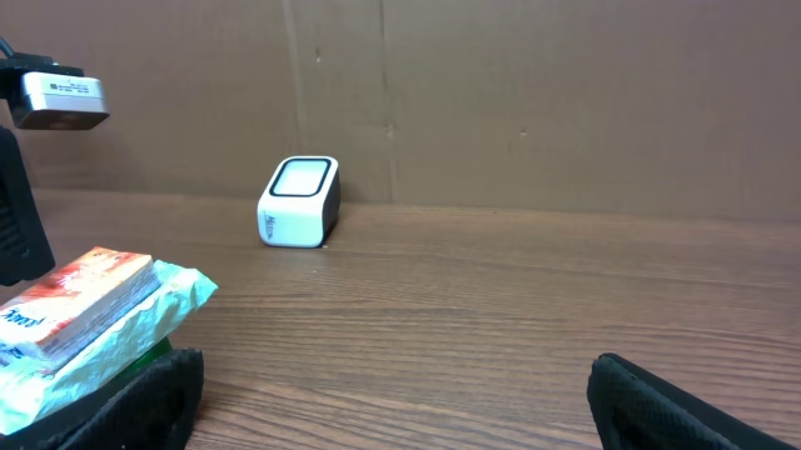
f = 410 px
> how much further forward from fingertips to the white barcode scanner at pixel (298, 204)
about 15.8 inches
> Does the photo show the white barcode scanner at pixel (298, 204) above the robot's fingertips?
yes
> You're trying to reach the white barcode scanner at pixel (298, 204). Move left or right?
left
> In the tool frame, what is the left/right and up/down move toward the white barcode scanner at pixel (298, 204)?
5.0 inches to the left, then 4.7 inches down
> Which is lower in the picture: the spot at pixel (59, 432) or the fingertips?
the spot at pixel (59, 432)
